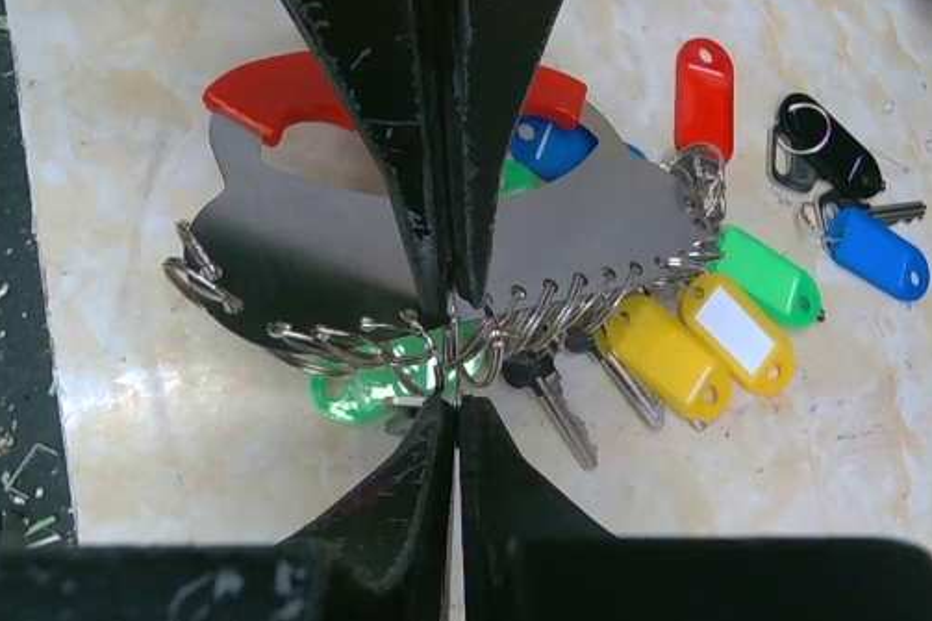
What's the distance from my viewpoint to the green key at x=784, y=290? (in meters)
0.241 metres

Before I go further, how long is the black key fob at x=818, y=136? (in meters)
0.049 metres

distance camera the black key fob at x=818, y=136
(in meters)
0.256 metres

